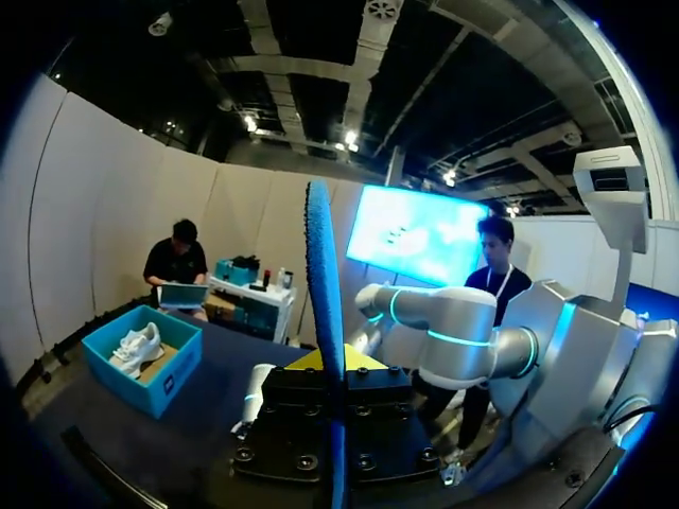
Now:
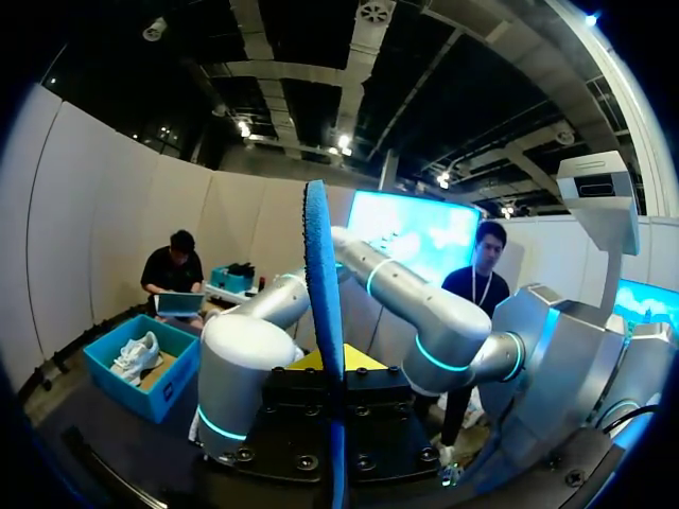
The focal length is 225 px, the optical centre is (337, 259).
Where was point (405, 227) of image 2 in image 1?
[414, 222]
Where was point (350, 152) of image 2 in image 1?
[357, 148]
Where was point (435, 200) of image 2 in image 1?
[444, 196]
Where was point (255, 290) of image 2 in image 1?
[259, 283]
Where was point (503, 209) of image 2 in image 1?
[508, 208]
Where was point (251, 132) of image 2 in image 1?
[258, 126]
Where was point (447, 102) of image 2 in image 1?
[454, 100]
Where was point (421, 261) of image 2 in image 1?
[429, 256]
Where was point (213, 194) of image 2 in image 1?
[219, 187]
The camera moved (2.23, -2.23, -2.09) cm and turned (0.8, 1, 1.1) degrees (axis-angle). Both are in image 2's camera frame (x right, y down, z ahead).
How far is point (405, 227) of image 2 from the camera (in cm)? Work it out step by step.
Match in image 1: (414, 222)
Lens distortion: small
With the camera's turn undone = (414, 222) rotated by (-0.8, -1, -1.1) degrees = (409, 224)
Parallax in x = 409 - 405 = 4 px, too small to triangulate
Depth by eye ≈ 163.5 cm
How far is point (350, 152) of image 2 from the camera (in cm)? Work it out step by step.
Match in image 1: (357, 148)
Lens distortion: too large to triangulate
Depth by eye ≈ 577.0 cm
